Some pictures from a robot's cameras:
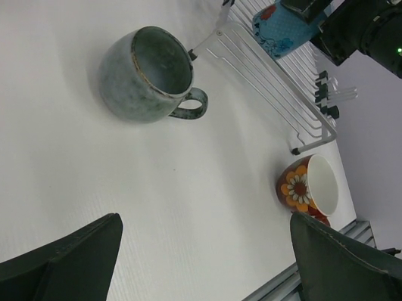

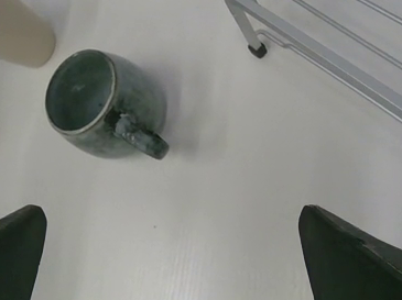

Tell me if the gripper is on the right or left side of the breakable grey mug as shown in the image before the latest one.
Right.
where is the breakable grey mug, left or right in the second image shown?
Left.
